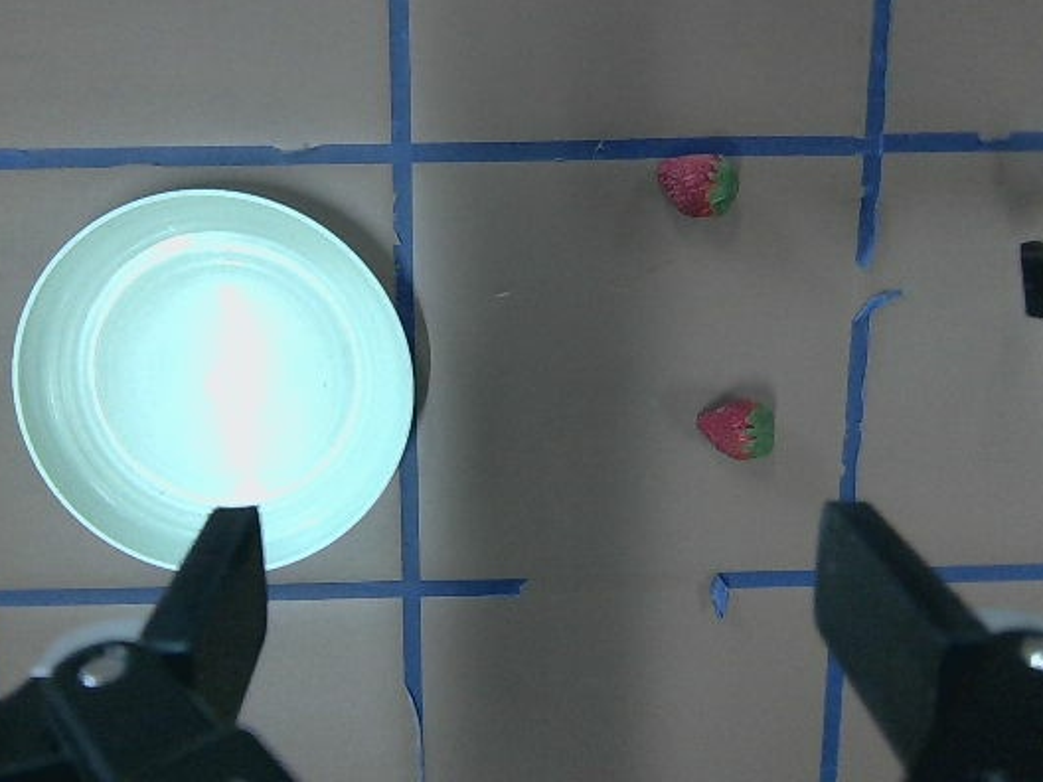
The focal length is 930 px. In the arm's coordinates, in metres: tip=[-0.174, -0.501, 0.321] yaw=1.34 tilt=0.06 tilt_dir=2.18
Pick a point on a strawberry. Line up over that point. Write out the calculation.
Strawberry: pixel (700, 180)
Spot straight below the gripper: (484, 280)
Offset right in the image ≈ 0.102 m
Offset up in the image ≈ 0.051 m
Image right, in the arm's axes = (cos(yaw), sin(yaw)) = (cos(1.34), sin(1.34)) = (0.229, 0.973)
Image up, in the arm's axes = (-sin(yaw), cos(yaw)) = (-0.973, 0.229)
Move = offset right * image right + offset up * image up = 0.102 * (0.229, 0.973) + 0.051 * (-0.973, 0.229) = (-0.026, 0.111) m
Goal = tip + move = (-0.174, -0.501) + (-0.026, 0.111) = (-0.200, -0.390) m
Distance to move = sqrt((-0.026)^2 + 0.111^2) = 0.114 m
Lined up before the move (within 0.02 m)? 0.114 >= 0.02, so no
